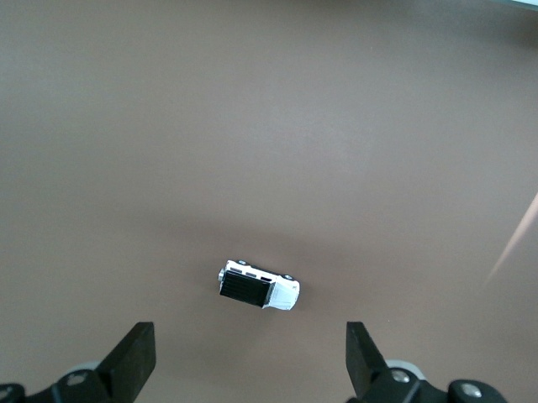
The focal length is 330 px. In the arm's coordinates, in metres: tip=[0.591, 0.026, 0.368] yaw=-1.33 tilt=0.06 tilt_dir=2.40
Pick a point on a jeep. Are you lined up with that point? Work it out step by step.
Jeep: at (259, 286)
Where the gripper would land: (277, 214)
Error right in the picture ≈ -0.028 m
Error up in the picture ≈ -0.104 m
Picture right, in the arm's axes = (cos(yaw), sin(yaw)) = (cos(-1.33), sin(-1.33)) = (0.238, -0.971)
Picture up, in the arm's axes = (-sin(yaw), cos(yaw)) = (0.971, 0.238)
Move = error right × picture right + error up × picture up = -0.028 × (0.238, -0.971) + (-0.104) × (0.971, 0.238) = (-0.108, 0.002) m
Target = tip + move = (0.591, 0.026) + (-0.108, 0.002) = (0.483, 0.028) m
Distance to move = √((-0.108)² + 0.002²) = 0.108 m
Lined up (within 0.02 m)? 0.108 ≥ 0.02, so no
